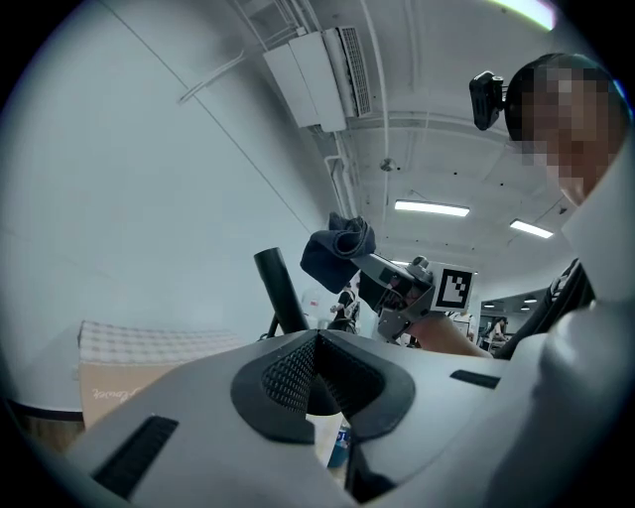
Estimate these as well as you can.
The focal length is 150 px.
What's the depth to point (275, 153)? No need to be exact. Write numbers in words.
one hundred thirty-nine centimetres

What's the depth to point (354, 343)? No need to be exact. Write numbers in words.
eight centimetres

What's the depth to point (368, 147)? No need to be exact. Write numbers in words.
two hundred nine centimetres

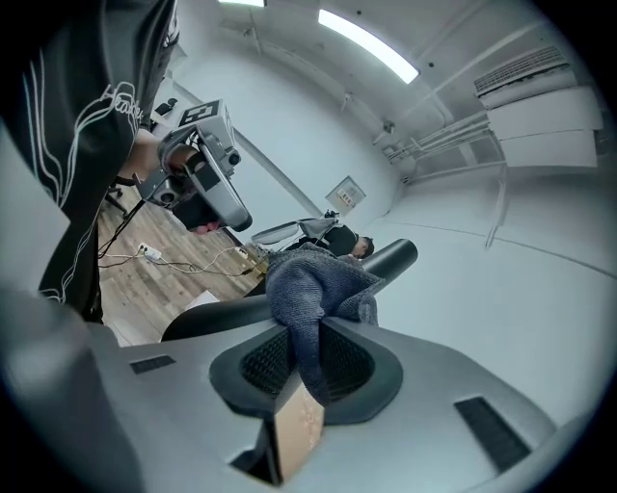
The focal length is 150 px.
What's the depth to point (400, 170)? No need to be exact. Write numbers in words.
two hundred twenty-two centimetres

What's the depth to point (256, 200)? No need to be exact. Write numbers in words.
two hundred forty-three centimetres

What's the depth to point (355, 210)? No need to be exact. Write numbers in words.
two hundred forty-four centimetres

